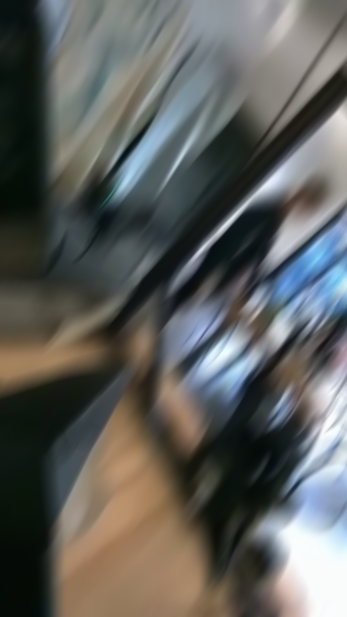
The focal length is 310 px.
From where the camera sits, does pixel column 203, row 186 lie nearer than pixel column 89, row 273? No.
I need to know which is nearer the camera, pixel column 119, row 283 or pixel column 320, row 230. Pixel column 119, row 283.
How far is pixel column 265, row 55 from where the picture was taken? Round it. Roughly 2.4 m.
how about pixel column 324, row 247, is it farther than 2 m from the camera Yes.
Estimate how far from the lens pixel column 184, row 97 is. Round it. Roughly 2.6 m.
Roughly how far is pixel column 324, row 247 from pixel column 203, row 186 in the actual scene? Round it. Roughly 1.2 m.
